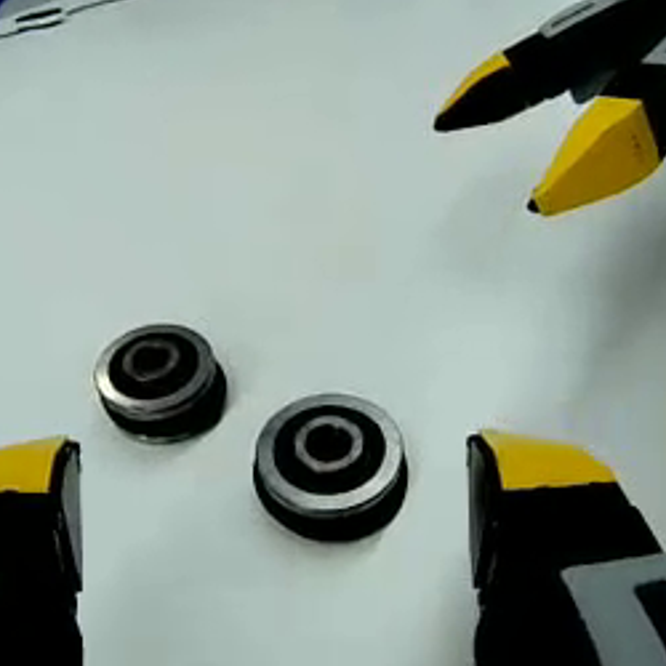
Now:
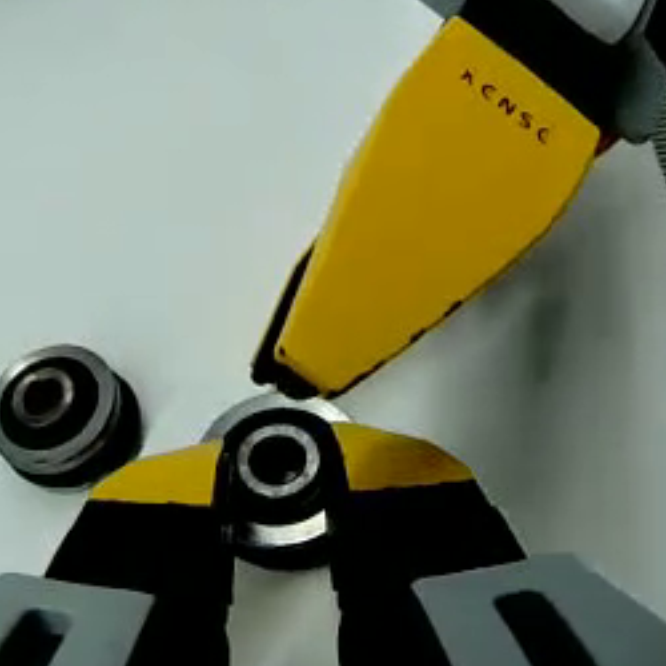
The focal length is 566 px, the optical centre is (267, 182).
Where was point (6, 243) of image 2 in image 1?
[140, 241]
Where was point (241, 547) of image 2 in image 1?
[283, 511]
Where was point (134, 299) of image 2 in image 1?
[242, 306]
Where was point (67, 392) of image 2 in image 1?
[172, 360]
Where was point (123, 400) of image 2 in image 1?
[215, 377]
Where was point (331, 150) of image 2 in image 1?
[437, 217]
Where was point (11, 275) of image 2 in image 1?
[140, 267]
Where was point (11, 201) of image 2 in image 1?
[151, 207]
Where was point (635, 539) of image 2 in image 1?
hidden
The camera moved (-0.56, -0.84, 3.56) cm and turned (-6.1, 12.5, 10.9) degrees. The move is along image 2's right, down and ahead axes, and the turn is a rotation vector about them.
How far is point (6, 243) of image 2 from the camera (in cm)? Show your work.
Same point in image 1: (140, 241)
Lens distortion: too large to triangulate
Depth ~ 23.0 cm
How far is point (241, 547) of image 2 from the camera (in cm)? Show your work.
Same point in image 1: (283, 511)
Lens distortion: too large to triangulate
Depth ~ 10.8 cm
